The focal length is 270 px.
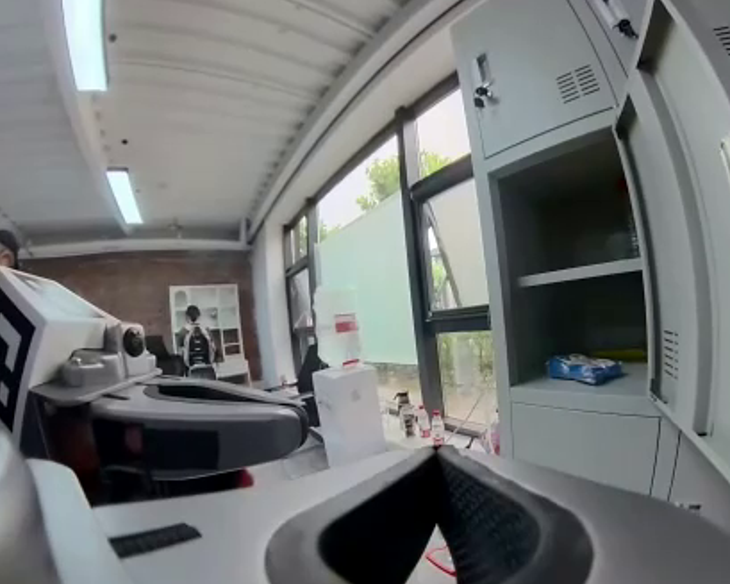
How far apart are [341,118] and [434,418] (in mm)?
2178

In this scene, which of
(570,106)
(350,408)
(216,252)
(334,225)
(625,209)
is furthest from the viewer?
(216,252)

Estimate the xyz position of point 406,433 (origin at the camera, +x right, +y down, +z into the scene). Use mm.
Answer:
(213, 840, 1473)

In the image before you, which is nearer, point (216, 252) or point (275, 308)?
point (275, 308)

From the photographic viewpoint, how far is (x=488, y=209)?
46.6 centimetres

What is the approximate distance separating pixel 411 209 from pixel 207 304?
369.5 centimetres

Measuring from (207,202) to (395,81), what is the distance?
3.07 meters

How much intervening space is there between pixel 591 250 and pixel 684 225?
0.51m

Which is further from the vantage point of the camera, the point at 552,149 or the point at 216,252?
the point at 216,252

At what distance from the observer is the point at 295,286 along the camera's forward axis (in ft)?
11.88

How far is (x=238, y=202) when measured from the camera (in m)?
3.72

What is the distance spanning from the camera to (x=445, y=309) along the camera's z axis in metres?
1.52

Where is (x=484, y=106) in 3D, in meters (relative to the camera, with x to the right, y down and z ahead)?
(0.213, -0.376, 0.442)

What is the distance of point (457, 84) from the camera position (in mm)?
1412

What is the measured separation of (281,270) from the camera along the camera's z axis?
3.82 metres

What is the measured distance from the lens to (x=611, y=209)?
49.0 centimetres

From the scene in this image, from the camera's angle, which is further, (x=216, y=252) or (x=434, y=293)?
(x=216, y=252)

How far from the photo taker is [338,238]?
262.3 cm

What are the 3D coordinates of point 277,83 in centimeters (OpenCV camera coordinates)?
(-74.4, -157.0, 184.1)

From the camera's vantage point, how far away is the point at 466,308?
4.528 ft

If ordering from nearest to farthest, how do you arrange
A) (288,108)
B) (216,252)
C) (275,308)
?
(288,108) → (275,308) → (216,252)

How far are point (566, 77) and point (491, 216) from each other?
29.5 cm

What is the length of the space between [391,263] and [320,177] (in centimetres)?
142.4
